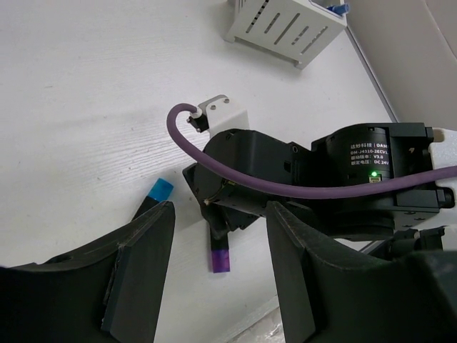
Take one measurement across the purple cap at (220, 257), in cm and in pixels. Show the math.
True size ≈ 3.2 cm
Opposite edges: (220, 249), (221, 272)
Size in the image = √((221 − 220)² + (272 − 249)²) = 23 px
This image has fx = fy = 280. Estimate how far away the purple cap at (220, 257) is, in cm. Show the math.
Distance from the camera = focal length × true size ÷ size in the image = 280 × 3.2 ÷ 23 = 39.0 cm
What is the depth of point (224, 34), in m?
0.55
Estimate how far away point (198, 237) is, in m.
0.41
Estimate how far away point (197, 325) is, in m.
0.38
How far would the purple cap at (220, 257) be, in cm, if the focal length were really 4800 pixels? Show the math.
Distance from the camera = focal length × true size ÷ size in the image = 4800 × 3.2 ÷ 23 = 667.8 cm
